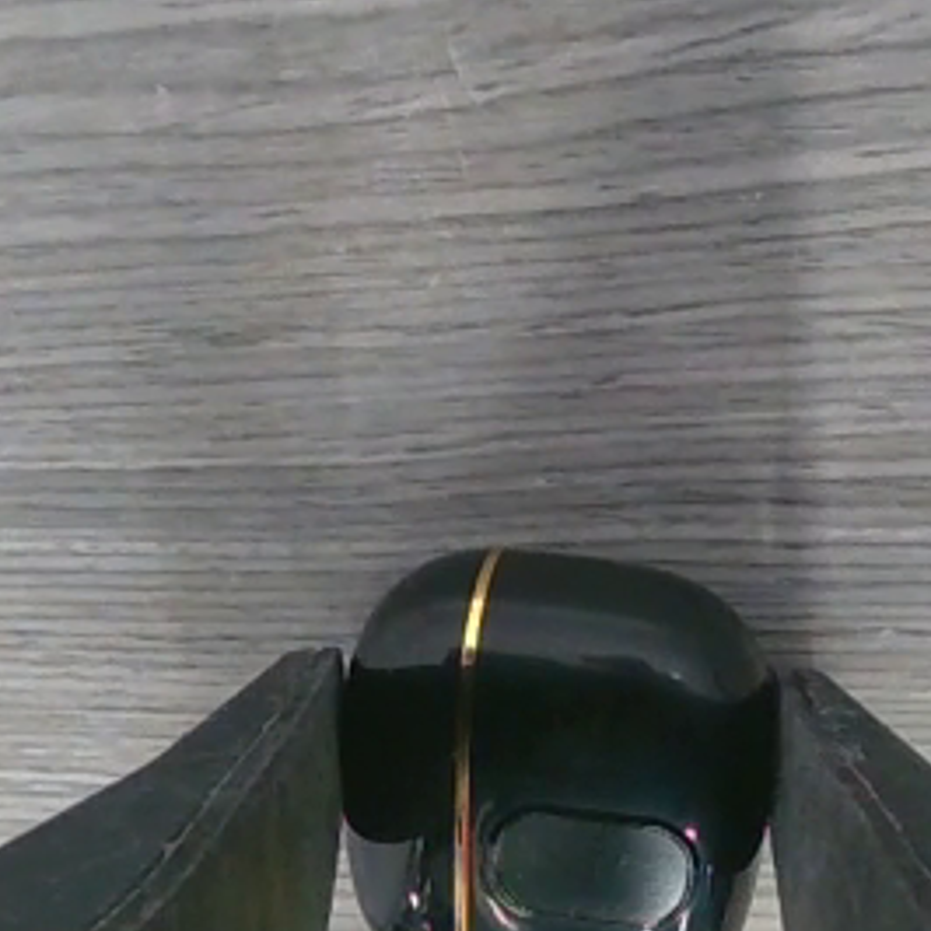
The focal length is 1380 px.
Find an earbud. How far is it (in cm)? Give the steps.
Location: (554, 715)
Edges: (344, 756), (768, 806)
Apparent size = sqrt((768 - 344)^2 + (806 - 756)^2) = 427 px
Physical size ≈ 3.6 cm
Depth = focal length * physical size / apparent size = 1380 * 3.6 / 427 = 11.6 cm
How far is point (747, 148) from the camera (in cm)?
12.6
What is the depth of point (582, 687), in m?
0.13
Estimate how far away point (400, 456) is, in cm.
14.6
